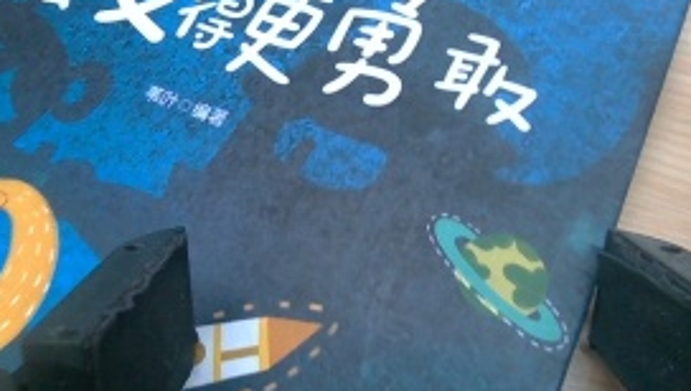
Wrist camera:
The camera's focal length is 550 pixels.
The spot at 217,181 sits 119 millimeters from the camera.
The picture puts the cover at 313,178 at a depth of 117 millimeters.
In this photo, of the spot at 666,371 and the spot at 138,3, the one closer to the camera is the spot at 666,371.
